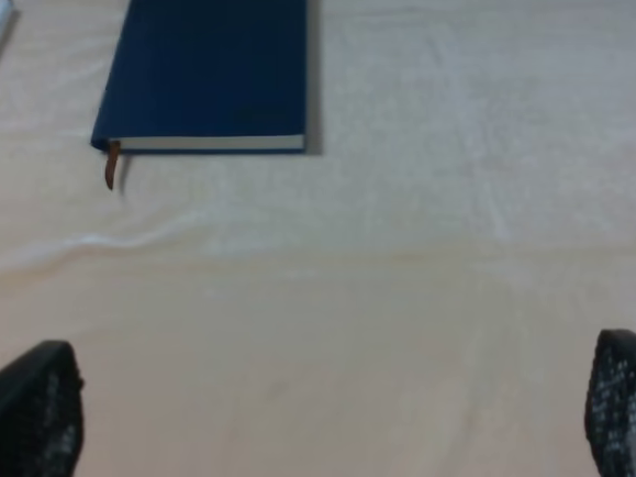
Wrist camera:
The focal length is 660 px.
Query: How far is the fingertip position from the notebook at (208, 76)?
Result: Straight-line range from the fingertips to the notebook at (208, 76): 434 millimetres.
